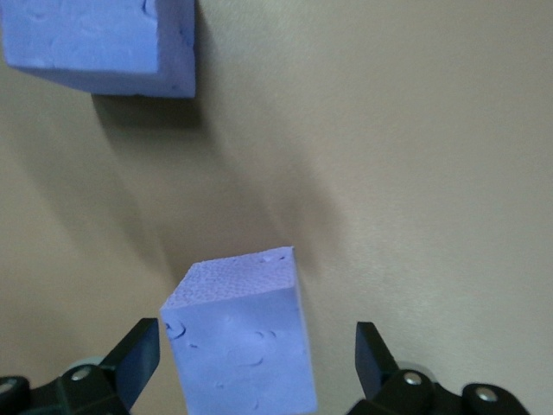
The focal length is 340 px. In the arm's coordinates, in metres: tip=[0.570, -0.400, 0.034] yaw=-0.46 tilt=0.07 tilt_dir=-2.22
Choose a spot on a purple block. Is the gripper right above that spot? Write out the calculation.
Purple block: at (243, 341)
Where the gripper would land: (258, 337)
Offset right in the image ~ -0.005 m
Offset up in the image ~ 0.009 m
Image right, in the arm's axes = (cos(yaw), sin(yaw)) = (cos(-0.46), sin(-0.46)) = (0.896, -0.444)
Image up, in the arm's axes = (-sin(yaw), cos(yaw)) = (0.444, 0.896)
Move = offset right * image right + offset up * image up = -0.005 * (0.896, -0.444) + 0.009 * (0.444, 0.896) = (0.000, 0.010) m
Target = tip + move = (0.570, -0.400) + (0.000, 0.010) = (0.570, -0.390) m
Distance to move = sqrt(0.000**2 + 0.010**2) = 0.010 m
Lined up (within 0.02 m)? 0.010 < 0.02, so yes
